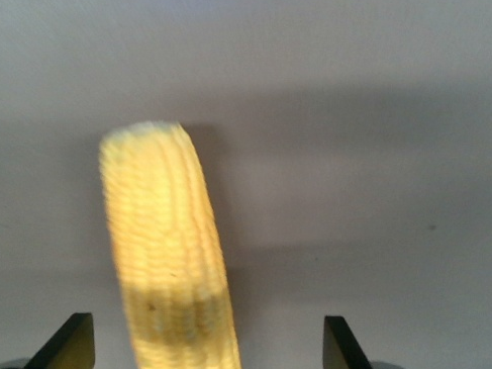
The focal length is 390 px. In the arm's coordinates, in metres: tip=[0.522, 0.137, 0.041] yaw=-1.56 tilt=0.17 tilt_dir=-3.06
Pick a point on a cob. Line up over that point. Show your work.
Cob: pixel (173, 272)
Going straight down, the gripper lands at: (213, 311)
Offset right in the picture ≈ -0.016 m
Offset up in the picture ≈ 0.021 m
Picture right, in the arm's axes = (cos(yaw), sin(yaw)) = (cos(-1.56), sin(-1.56)) = (0.011, -1.000)
Picture up, in the arm's axes = (-sin(yaw), cos(yaw)) = (1.000, 0.011)
Move = offset right × picture right + offset up × picture up = -0.016 × (0.011, -1.000) + 0.021 × (1.000, 0.011) = (0.021, 0.016) m
Target = tip + move = (0.522, 0.137) + (0.021, 0.016) = (0.543, 0.153) m
Length of the move = √(0.021² + 0.016²) = 0.026 m
Lined up before moving (within 0.02 m)? 0.026 ≥ 0.02, so no
